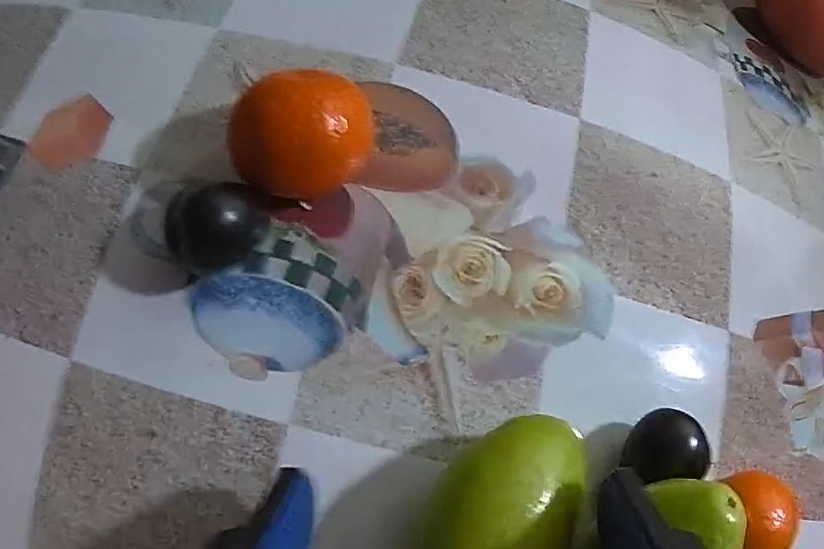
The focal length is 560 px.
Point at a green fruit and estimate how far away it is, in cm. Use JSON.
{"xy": [493, 537], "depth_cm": 11.1}
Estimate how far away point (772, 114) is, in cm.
21.8
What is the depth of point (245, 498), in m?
0.13
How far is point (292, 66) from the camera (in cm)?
16.8
